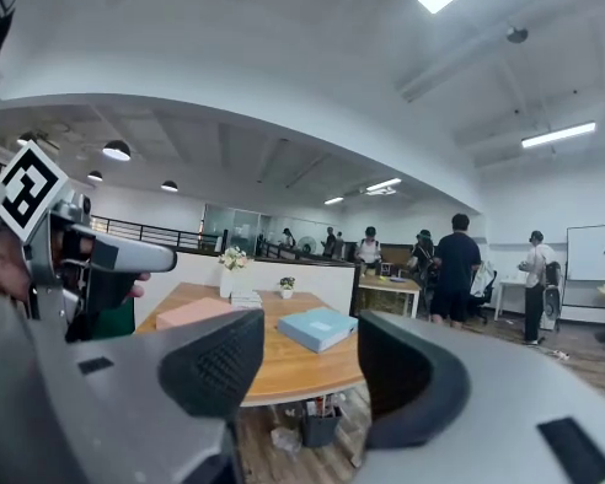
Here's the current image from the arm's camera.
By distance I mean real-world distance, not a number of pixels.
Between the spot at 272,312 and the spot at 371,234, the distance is 2.43 meters.
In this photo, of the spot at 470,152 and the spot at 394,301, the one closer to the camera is the spot at 470,152.
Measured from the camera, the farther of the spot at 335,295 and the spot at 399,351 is the spot at 335,295.
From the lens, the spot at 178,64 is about 1.04 meters away.
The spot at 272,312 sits 0.99 meters from the camera.
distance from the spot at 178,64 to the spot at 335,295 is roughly 2.55 meters
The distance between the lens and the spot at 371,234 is 2.97 meters.
